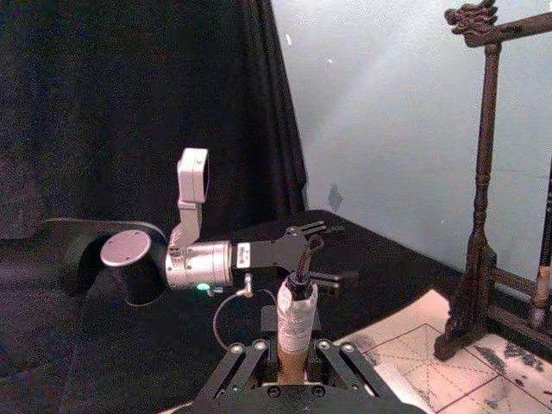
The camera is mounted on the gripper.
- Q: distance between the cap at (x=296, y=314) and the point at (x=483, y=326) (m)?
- 0.371 m.
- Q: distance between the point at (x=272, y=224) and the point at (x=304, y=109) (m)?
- 0.318 m.
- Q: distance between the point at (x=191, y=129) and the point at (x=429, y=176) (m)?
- 0.616 m.
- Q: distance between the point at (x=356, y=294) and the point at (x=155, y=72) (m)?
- 0.722 m.
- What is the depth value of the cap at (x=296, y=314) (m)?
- 0.116 m.
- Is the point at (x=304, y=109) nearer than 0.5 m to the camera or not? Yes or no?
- No.
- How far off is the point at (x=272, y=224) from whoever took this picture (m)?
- 0.913 m.
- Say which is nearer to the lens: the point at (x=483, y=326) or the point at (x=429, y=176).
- The point at (x=483, y=326).
